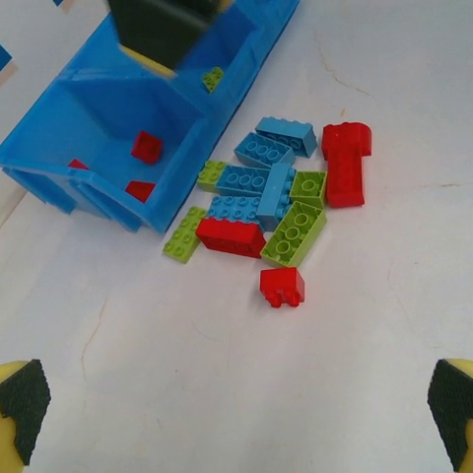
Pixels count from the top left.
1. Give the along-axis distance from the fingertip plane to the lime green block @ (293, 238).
Approximately 24.4 centimetres
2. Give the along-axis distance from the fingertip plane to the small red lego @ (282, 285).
Approximately 20.1 centimetres
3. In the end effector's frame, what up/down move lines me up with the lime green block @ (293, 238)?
8.1 centimetres down
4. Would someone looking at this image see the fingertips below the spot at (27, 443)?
No
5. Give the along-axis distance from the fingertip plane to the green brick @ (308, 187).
Approximately 29.4 centimetres
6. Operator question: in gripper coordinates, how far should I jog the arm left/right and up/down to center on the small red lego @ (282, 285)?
4.1 centimetres right / 10.3 centimetres down
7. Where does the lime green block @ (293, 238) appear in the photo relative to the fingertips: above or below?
Above
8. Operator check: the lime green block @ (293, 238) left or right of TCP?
Right
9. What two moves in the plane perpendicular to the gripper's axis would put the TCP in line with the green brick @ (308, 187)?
7.4 centimetres right / 5.0 centimetres down
